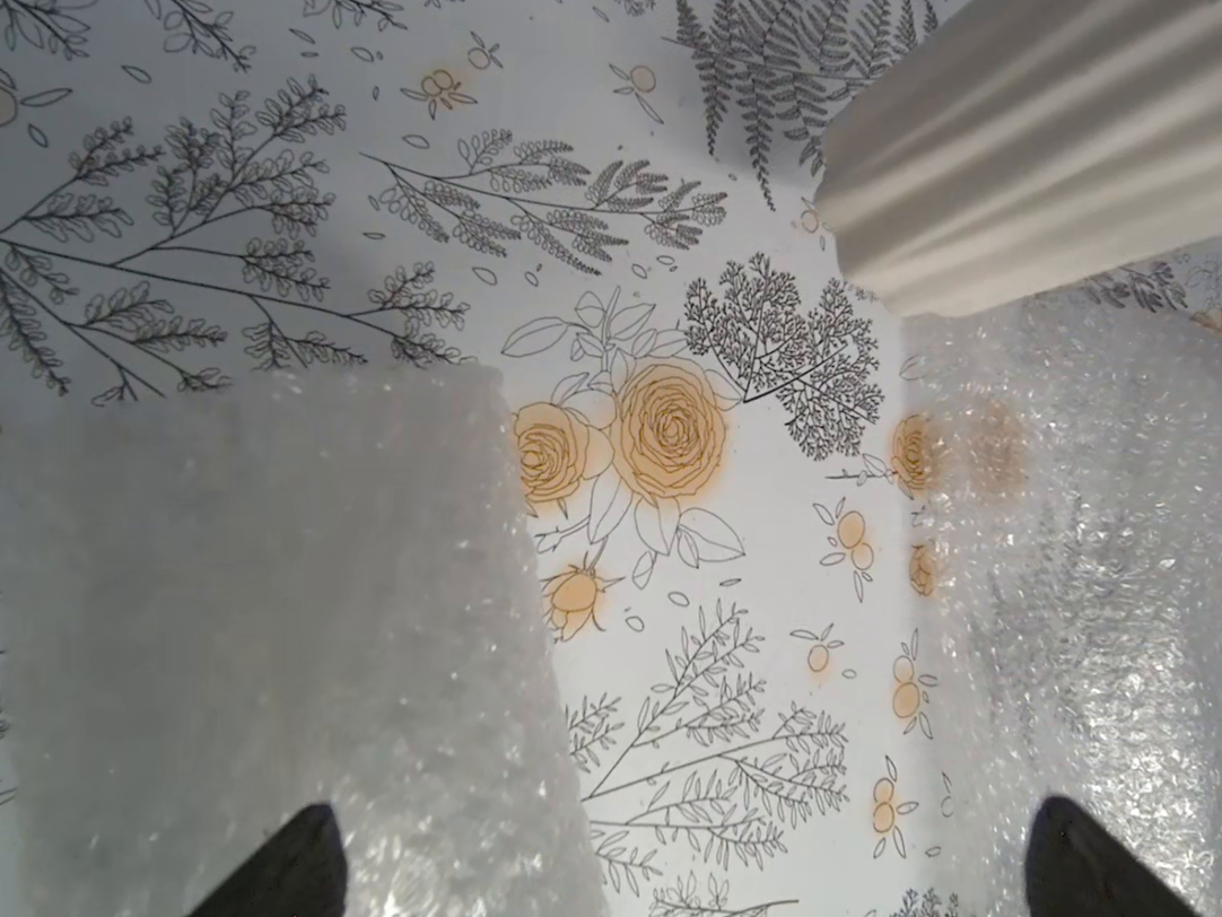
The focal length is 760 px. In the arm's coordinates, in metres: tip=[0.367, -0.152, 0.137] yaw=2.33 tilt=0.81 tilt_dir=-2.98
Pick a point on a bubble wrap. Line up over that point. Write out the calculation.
Bubble wrap: pixel (277, 636)
Where the gripper would land: (529, 741)
Gap right in the image ~ -0.044 m
Gap up in the image ~ 0.021 m
Image right, in the arm's axes = (cos(yaw), sin(yaw)) = (cos(2.33), sin(2.33)) = (-0.688, 0.725)
Image up, in the arm's axes = (-sin(yaw), cos(yaw)) = (-0.725, -0.688)
Move = gap right * image right + gap up * image up = -0.044 * (-0.688, 0.725) + 0.021 * (-0.725, -0.688) = (0.015, -0.046) m
Goal = tip + move = (0.367, -0.152) + (0.015, -0.046) = (0.382, -0.198) m
Distance to move = sqrt(0.015**2 + (-0.046)**2) = 0.048 m
Already lined up (within 0.02 m)? 0.048 >= 0.02, so no
